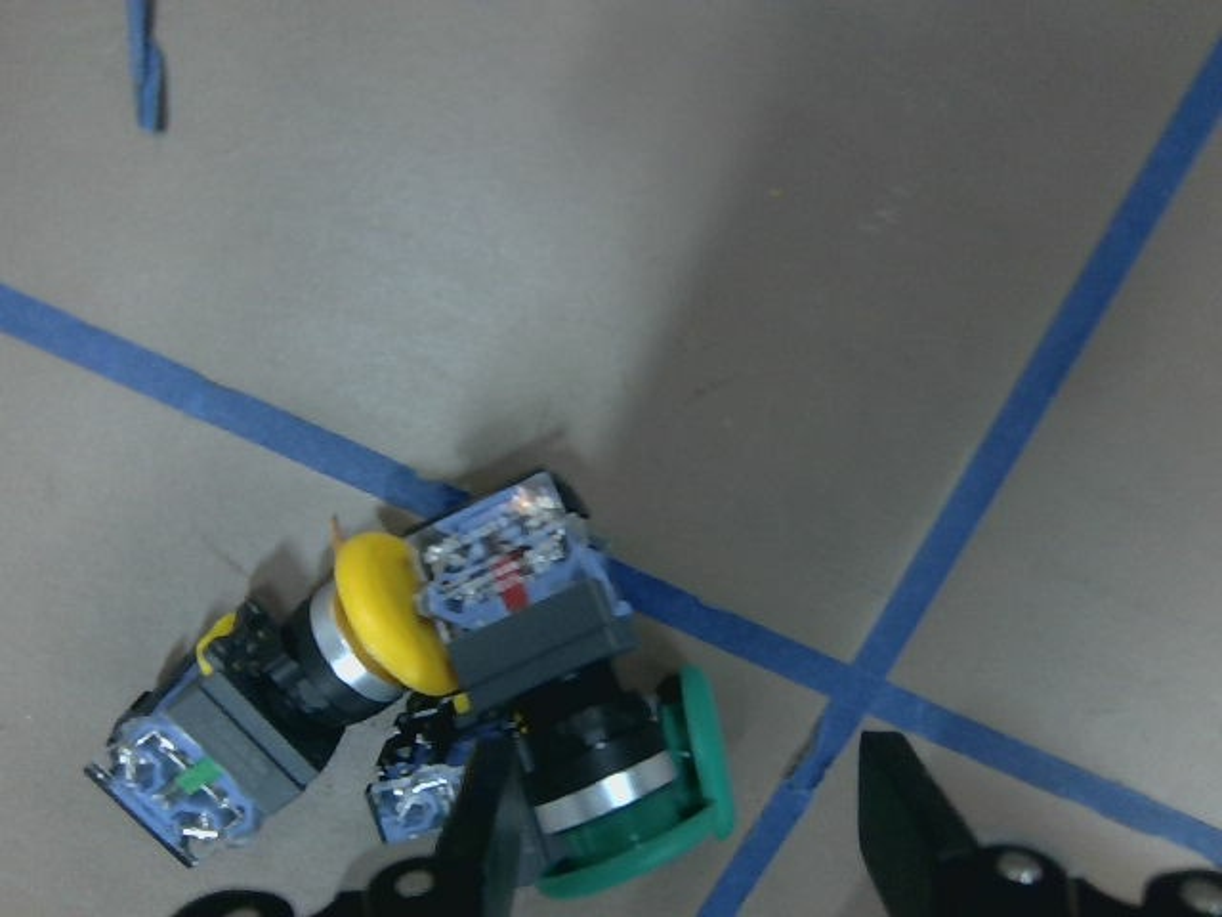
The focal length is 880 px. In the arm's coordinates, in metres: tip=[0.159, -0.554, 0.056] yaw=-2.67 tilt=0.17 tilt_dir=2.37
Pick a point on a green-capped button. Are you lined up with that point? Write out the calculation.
Green-capped button: pixel (621, 791)
Where the gripper would land: (667, 701)
Error right in the picture ≈ -0.011 m
Error up in the picture ≈ -0.008 m
Picture right, in the arm's axes = (cos(yaw), sin(yaw)) = (cos(-2.67), sin(-2.67)) = (-0.891, -0.454)
Picture up, in the arm's axes = (-sin(yaw), cos(yaw)) = (0.454, -0.891)
Move = error right × picture right + error up × picture up = -0.011 × (-0.891, -0.454) + (-0.008) × (0.454, -0.891) = (0.006, 0.012) m
Target = tip + move = (0.159, -0.554) + (0.006, 0.012) = (0.165, -0.542) m
Length of the move = √(0.006² + 0.012²) = 0.013 m
Lined up (within 0.02 m)? 0.013 < 0.02, so yes
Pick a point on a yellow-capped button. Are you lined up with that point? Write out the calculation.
Yellow-capped button: pixel (384, 612)
Where the gripper would land: (667, 701)
Error right in the picture ≈ -0.057 m
Error up in the picture ≈ 0.022 m
Picture right, in the arm's axes = (cos(yaw), sin(yaw)) = (cos(-2.67), sin(-2.67)) = (-0.891, -0.454)
Picture up, in the arm's axes = (-sin(yaw), cos(yaw)) = (0.454, -0.891)
Move = error right × picture right + error up × picture up = -0.057 × (-0.891, -0.454) + 0.022 × (0.454, -0.891) = (0.061, 0.006) m
Target = tip + move = (0.159, -0.554) + (0.061, 0.006) = (0.220, -0.548) m
Length of the move = √(0.061² + 0.006²) = 0.061 m
Lined up (within 0.02 m)? 0.061 ≥ 0.02, so no
